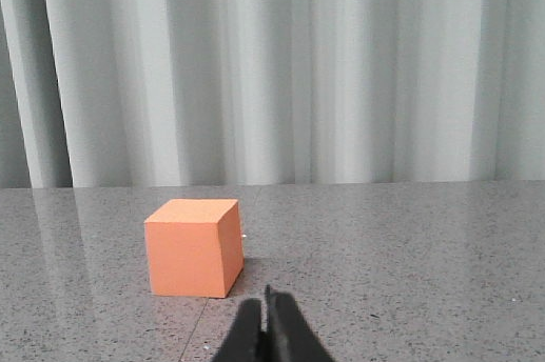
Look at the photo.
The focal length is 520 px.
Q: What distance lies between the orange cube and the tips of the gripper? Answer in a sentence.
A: The fingertips are 11.1 inches from the orange cube.
